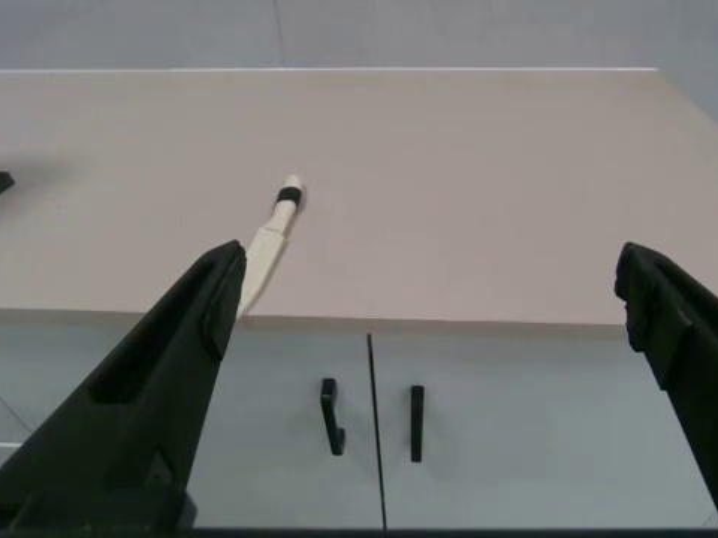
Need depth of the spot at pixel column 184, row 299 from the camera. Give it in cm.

10.1

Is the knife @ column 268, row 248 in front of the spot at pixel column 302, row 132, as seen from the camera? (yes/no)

Yes.

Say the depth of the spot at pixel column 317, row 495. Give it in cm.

59.9

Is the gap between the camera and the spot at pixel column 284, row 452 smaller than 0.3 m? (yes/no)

No.

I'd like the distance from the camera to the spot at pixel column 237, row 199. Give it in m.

0.487

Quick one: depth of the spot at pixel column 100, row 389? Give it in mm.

81

